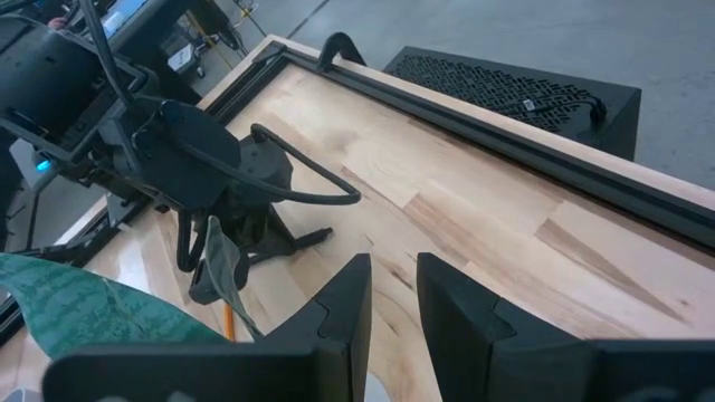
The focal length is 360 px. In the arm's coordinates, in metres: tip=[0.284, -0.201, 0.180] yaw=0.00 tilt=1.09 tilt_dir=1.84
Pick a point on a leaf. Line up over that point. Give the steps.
Leaf: at (83, 310)
Where the gripper would land: (500, 389)
Gap right in the picture ≈ -0.161 m
Gap up in the picture ≈ 0.013 m
Picture right, in the arm's axes = (cos(yaw), sin(yaw)) = (cos(0.00), sin(0.00)) = (1.000, 0.000)
Picture up, in the arm's axes = (-sin(yaw), cos(yaw)) = (0.000, 1.000)
Move = gap right * picture right + gap up * picture up = -0.161 * (1.000, 0.000) + 0.013 * (0.000, 1.000) = (-0.161, 0.013) m
Goal = tip + move = (0.284, -0.201) + (-0.161, 0.013) = (0.123, -0.188) m
Length of the move = sqrt((-0.161)^2 + 0.013^2) = 0.162 m
Lined up before moving (within 0.02 m)? 0.162 >= 0.02, so no
